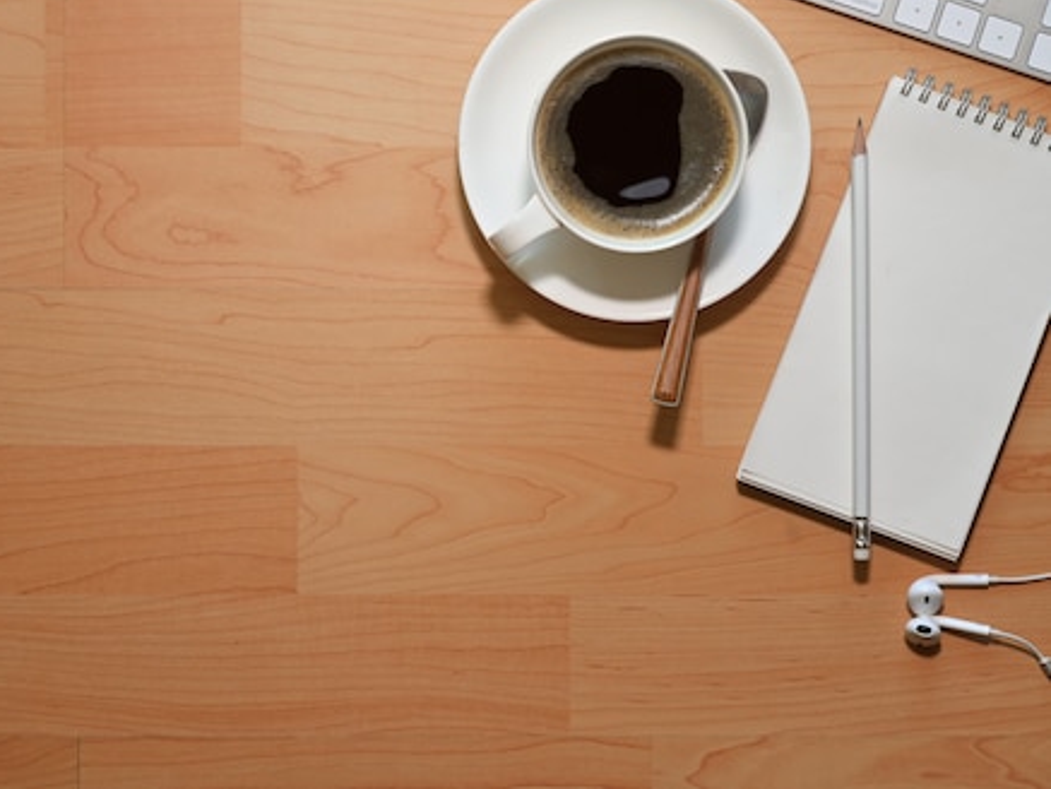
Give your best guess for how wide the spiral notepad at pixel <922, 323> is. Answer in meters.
~0.084 m
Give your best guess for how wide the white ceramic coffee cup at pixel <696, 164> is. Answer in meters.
~0.076 m
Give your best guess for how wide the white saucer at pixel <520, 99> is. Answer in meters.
~0.125 m
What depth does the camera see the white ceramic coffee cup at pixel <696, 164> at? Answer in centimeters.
~94.2 cm
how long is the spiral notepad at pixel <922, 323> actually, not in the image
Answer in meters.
~0.160 m
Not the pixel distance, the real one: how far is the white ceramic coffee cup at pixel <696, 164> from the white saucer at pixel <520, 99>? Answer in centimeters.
~6.6 cm
